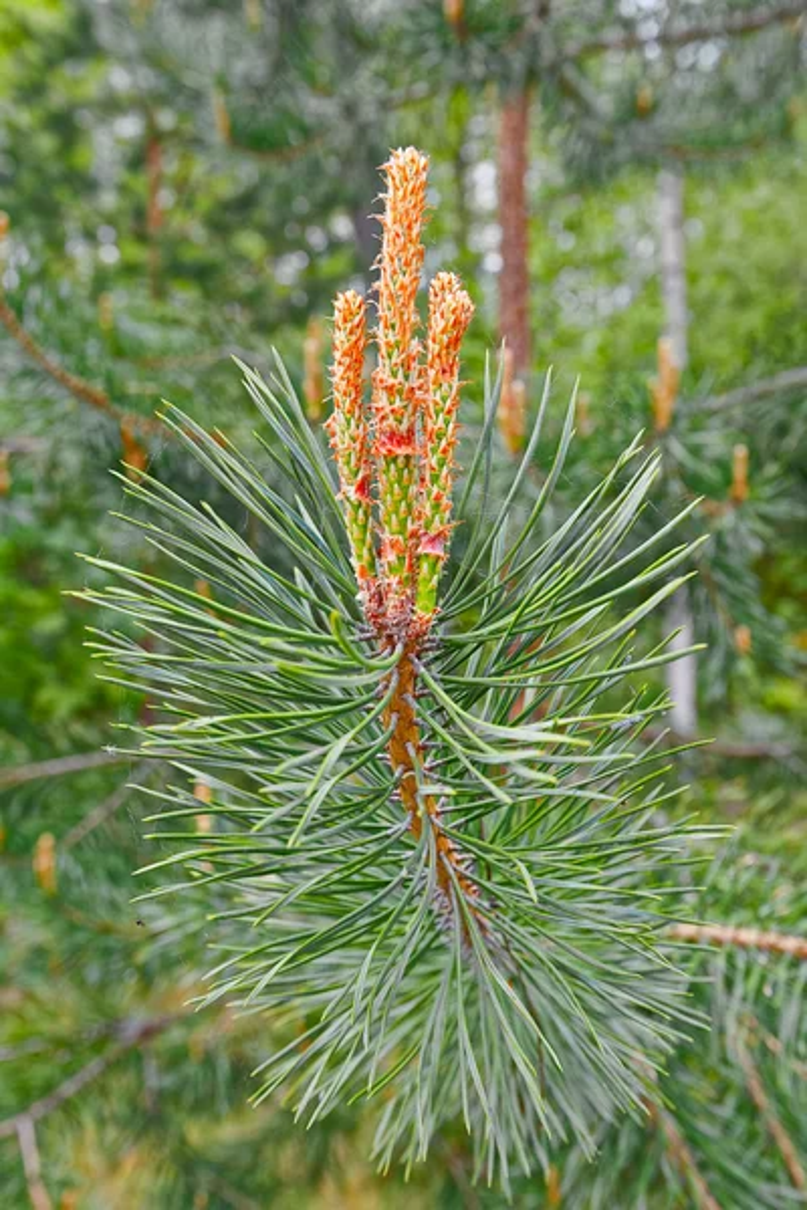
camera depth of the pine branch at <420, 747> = 321 mm
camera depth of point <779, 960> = 441 mm
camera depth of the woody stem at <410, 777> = 327 mm
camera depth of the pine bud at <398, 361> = 287 mm
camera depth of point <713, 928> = 446 mm
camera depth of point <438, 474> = 298 mm
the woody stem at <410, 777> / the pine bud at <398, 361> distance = 102 mm
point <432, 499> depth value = 300 mm
